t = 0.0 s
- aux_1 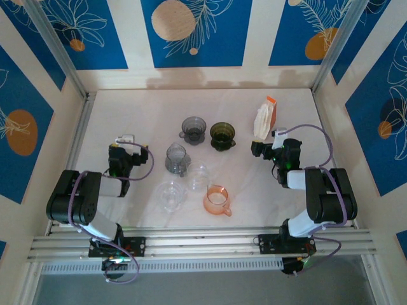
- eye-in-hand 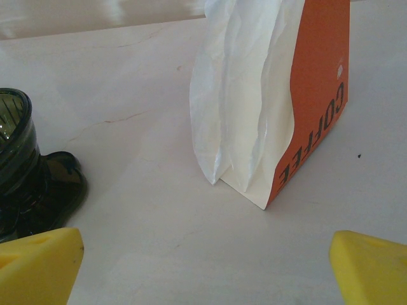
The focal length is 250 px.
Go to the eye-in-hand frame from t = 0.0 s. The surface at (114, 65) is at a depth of fourteen inches.
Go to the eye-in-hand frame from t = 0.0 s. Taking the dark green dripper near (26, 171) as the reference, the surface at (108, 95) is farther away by five inches.
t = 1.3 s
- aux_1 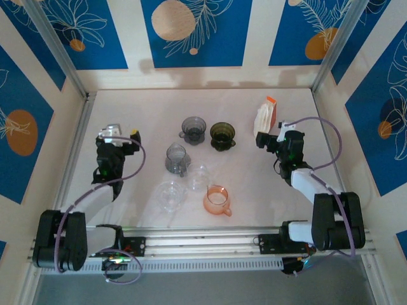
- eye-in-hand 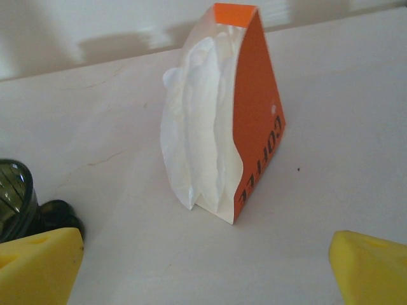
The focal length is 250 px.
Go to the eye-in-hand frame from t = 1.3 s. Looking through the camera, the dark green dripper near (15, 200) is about eight inches away.
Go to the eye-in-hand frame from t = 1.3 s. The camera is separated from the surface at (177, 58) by sixteen inches.
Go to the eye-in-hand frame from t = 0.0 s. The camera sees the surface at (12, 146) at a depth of six inches.
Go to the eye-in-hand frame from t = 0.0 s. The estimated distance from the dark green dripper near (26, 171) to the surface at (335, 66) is nine inches.
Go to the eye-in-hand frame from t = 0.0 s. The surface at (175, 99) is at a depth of eleven inches.
